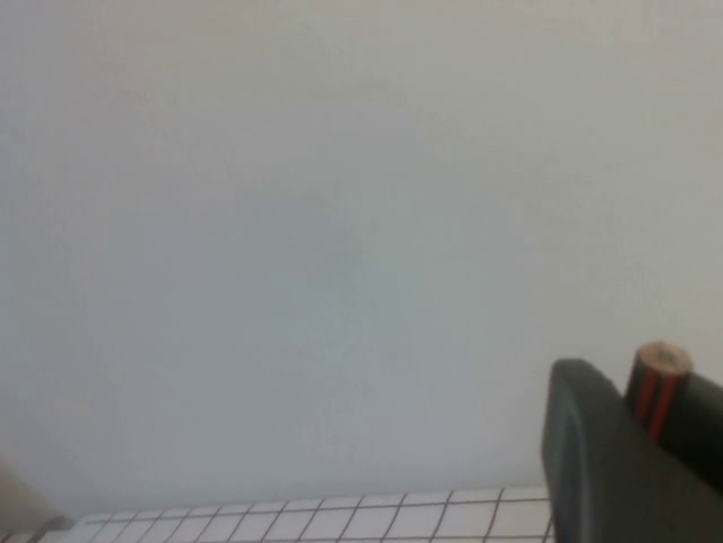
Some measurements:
The spot at (154, 100) is how far from the camera? A rough figure will do. Reply in plain English. I'd say 54 centimetres.
Give the depth of the spot at (218, 410) relative to the camera. A rough figure will do. Reply in plain English. 69 centimetres or so.
Could you estimate how far the spot at (401, 333) is from the camera? A rough figure will do. Reply in plain English. The depth is 55 centimetres.
Find the real distance, not the image one, between the spot at (562, 40) and the spot at (218, 410). A rough figure will do. Reply in plain English. roughly 47 centimetres
